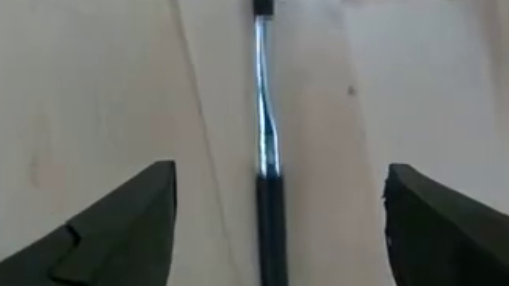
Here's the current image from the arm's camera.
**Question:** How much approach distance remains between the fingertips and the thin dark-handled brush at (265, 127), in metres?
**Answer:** approximately 0.037 metres

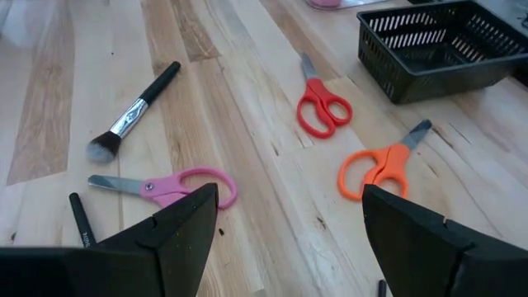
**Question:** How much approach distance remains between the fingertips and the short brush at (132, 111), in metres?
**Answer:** approximately 0.163 metres

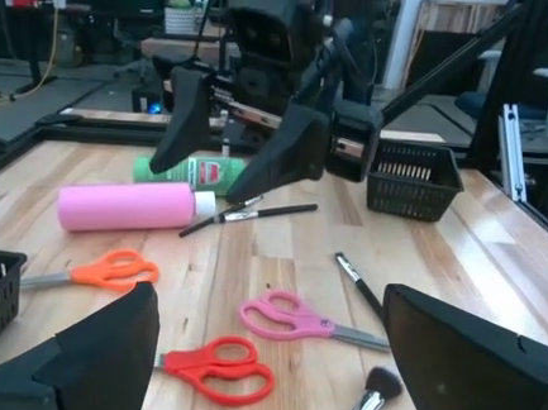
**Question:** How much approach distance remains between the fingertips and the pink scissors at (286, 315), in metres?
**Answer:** approximately 0.200 metres

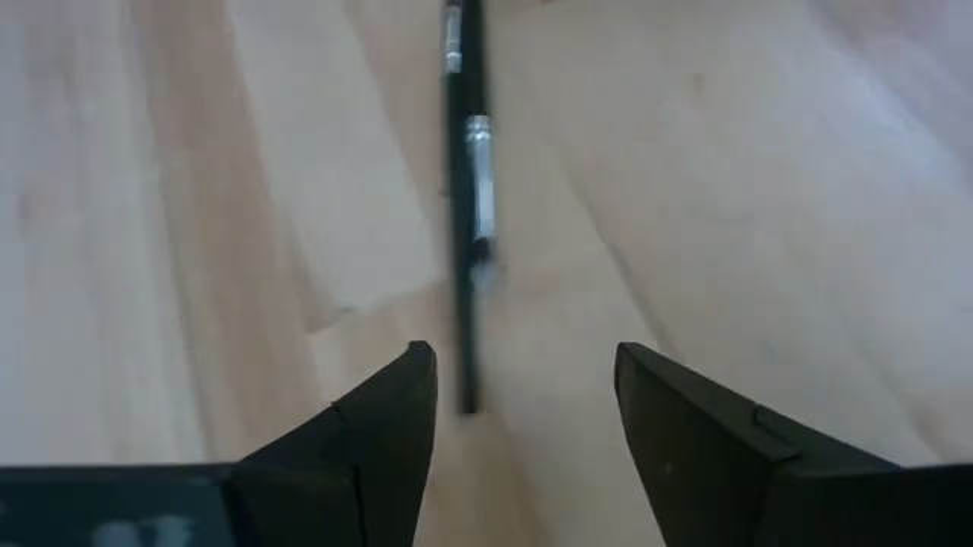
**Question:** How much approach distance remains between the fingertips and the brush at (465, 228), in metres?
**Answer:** approximately 0.042 metres

